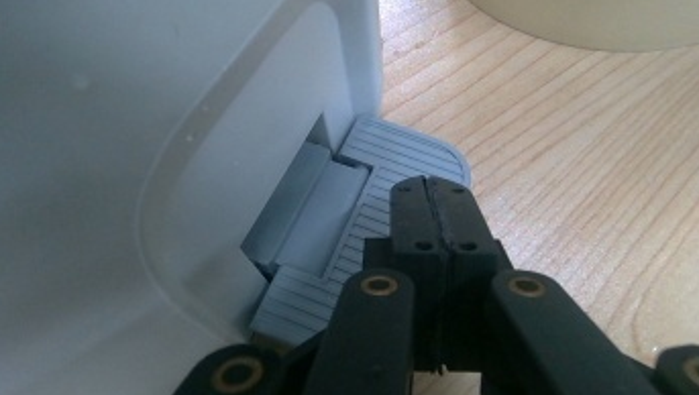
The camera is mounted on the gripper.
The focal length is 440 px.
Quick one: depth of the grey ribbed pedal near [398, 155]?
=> around 11.6 cm
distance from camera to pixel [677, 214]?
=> around 11.7 cm
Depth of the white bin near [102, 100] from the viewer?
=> around 5.5 cm
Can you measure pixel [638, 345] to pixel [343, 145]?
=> around 9.2 cm
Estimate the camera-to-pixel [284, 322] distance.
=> around 9.0 cm
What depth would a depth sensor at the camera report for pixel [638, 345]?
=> around 10.3 cm
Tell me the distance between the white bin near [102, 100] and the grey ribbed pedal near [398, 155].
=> around 7.5 cm
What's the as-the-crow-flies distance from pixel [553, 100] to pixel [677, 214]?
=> around 5.1 cm
